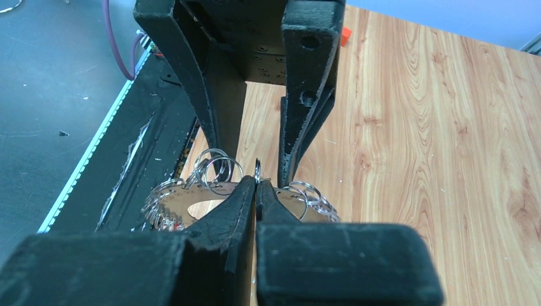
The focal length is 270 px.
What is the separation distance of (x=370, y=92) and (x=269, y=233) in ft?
1.772

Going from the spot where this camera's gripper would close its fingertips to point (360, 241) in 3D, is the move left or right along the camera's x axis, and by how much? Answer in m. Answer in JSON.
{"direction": "right", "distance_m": 0.017}

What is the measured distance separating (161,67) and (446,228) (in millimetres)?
532

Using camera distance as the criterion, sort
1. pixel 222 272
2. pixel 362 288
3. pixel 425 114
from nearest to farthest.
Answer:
pixel 362 288 < pixel 222 272 < pixel 425 114

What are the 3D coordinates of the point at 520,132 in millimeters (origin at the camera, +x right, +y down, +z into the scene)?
(493, -36, 529)

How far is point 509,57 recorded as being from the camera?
63.4 cm

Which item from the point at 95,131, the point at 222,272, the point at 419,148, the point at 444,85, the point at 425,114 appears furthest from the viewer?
the point at 444,85

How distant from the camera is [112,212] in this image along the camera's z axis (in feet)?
1.177

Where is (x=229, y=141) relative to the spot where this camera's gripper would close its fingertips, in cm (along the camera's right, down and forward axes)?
(-2.0, -2.5, 3.5)

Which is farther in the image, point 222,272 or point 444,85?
point 444,85

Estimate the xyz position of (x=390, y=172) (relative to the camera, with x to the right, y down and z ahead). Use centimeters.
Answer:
(20.2, 3.4, 44.7)

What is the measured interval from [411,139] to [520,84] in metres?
0.342

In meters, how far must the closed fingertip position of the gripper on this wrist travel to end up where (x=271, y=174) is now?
0.268

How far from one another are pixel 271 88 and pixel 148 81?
8.24 inches

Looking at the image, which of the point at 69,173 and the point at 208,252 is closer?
the point at 208,252

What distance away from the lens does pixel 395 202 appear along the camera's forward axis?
42.3 cm

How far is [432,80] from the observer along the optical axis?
56.3 cm

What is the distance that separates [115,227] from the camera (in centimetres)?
35.1

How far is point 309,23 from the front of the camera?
0.325 ft

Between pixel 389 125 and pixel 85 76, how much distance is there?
0.527m

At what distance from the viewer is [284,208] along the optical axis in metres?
0.101

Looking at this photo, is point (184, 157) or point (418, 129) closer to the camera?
point (184, 157)

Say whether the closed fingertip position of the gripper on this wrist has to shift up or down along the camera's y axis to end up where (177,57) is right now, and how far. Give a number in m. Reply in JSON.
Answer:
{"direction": "up", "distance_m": 0.064}

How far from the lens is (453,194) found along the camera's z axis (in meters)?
0.445

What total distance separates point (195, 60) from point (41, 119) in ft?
1.329

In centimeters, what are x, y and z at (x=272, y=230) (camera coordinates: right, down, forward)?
(0.1, 1.0, 3.4)

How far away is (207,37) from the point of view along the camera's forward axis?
140 mm
